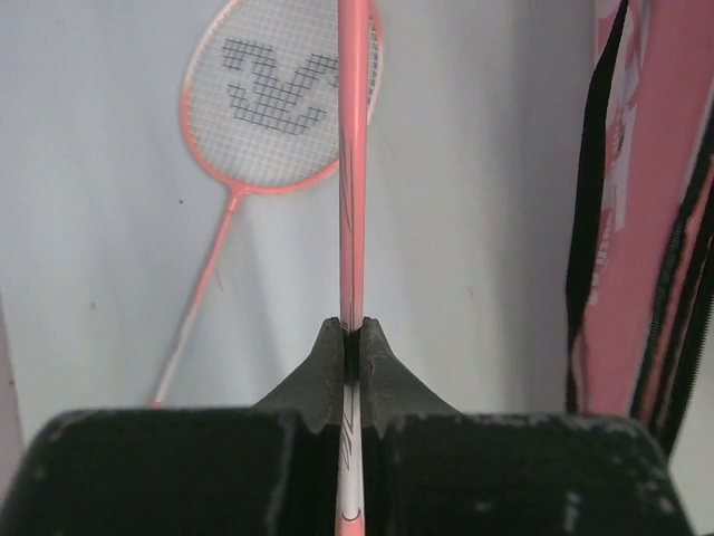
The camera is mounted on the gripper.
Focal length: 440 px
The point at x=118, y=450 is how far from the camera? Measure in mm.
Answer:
33
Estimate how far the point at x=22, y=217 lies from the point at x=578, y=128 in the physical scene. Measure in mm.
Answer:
574
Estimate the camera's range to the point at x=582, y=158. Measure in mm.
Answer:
389
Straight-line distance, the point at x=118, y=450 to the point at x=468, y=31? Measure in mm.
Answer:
468
